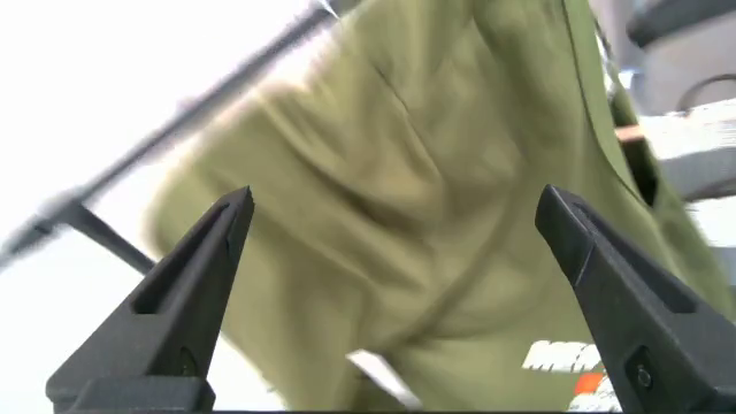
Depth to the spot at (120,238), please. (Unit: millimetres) 461 mm
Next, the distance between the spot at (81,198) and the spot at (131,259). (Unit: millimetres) 95 mm
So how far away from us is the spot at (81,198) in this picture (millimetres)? 424 mm
